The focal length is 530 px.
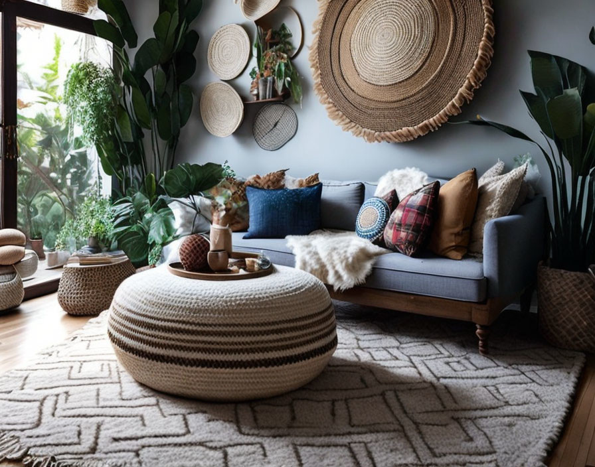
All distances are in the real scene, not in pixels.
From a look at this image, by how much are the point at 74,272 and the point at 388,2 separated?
8.27 feet

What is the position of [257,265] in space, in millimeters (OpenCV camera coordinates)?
(-163, 133, 2188)

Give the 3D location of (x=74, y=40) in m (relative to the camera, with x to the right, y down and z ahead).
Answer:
(-1.63, -1.41, 3.88)

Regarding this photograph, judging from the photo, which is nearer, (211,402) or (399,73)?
(211,402)

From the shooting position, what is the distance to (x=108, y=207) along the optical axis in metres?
3.71

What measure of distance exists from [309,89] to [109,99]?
145 centimetres

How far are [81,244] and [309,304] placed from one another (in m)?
2.53

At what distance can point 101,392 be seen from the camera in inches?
75.9

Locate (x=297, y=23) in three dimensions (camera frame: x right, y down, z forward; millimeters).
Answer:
(-2, -1488, 3760)

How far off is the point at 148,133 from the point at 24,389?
2.89 meters

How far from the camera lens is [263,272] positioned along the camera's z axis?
212cm

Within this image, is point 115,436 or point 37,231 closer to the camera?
point 115,436

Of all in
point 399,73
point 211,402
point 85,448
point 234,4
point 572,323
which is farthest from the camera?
point 234,4

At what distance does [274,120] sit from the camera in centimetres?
390

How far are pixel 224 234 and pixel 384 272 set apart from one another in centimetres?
86

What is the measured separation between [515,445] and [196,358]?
3.43 ft

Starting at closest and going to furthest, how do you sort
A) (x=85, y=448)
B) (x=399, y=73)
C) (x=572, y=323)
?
(x=85, y=448) < (x=572, y=323) < (x=399, y=73)

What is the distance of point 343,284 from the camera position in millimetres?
2658

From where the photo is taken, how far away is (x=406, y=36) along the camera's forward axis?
3.30m

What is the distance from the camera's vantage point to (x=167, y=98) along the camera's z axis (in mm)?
4148

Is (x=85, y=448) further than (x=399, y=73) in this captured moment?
No

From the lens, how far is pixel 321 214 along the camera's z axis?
11.1 feet

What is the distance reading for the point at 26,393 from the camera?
191 centimetres
